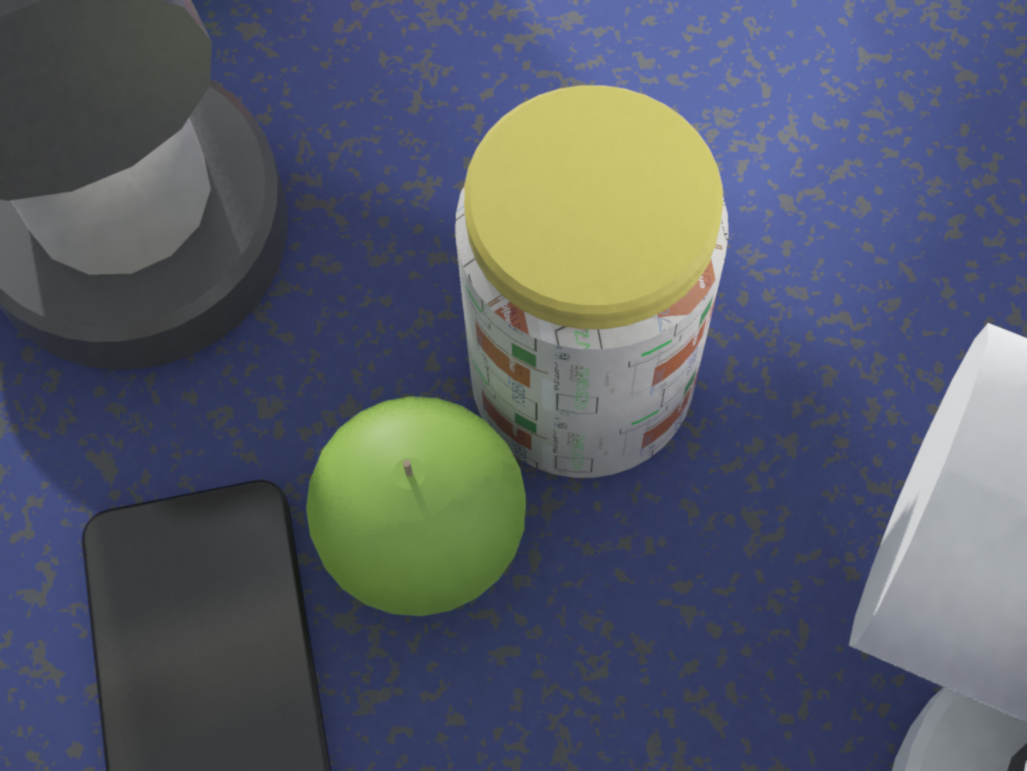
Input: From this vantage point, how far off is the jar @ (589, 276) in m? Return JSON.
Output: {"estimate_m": 0.473}
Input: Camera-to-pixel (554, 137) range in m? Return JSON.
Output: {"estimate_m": 0.491}
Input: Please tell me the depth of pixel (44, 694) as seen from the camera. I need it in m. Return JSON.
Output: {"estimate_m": 0.576}
